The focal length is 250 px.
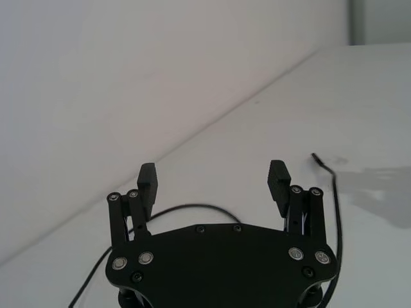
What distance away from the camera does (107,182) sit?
0.476 metres

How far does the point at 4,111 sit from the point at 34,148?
0.208ft

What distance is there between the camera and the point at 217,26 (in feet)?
1.945

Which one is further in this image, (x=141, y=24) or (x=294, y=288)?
(x=141, y=24)

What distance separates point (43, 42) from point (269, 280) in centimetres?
43.5

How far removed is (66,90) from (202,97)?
297 millimetres

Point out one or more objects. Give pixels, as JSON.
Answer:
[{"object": "cable", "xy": [337, 208]}]

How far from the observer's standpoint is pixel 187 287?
3.55 inches

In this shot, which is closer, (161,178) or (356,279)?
(356,279)

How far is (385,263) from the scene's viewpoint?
0.882 ft

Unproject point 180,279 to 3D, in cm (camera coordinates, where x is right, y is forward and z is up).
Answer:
(-1.0, 9.3, -4.8)

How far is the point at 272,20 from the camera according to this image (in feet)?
2.340

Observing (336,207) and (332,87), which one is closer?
(336,207)

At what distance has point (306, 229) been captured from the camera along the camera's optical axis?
13.3cm

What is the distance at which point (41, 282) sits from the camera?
366 millimetres

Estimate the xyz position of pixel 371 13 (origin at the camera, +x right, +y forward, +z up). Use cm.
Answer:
(58.0, 88.5, 48.4)

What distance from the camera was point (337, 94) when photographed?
603 mm

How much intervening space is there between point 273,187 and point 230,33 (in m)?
0.552
